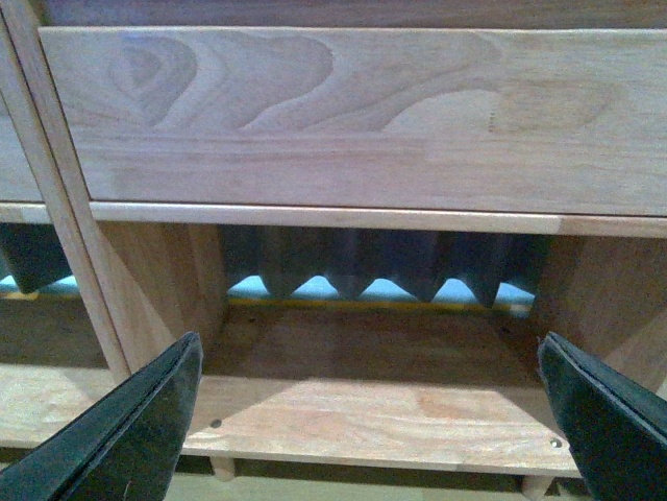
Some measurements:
Between the point at 378,171 and the point at 643,471, the nearer to the camera turns out to be the point at 643,471.
The picture puts the point at 92,296 at a depth of 17.1 inches.
The camera is separated from the point at 511,26 by 11.3 inches.
Comparing how far the point at 82,79 and the point at 291,392 are from the camera, the farther is the point at 291,392.
The point at 260,455 appears at a camera distance of 21.4 inches.
The actual distance between the point at 82,79 and the point at 378,171 is close to 9.5 inches.
The direct distance between the point at 291,392 and the point at 92,296 works out to 12.6 inches.
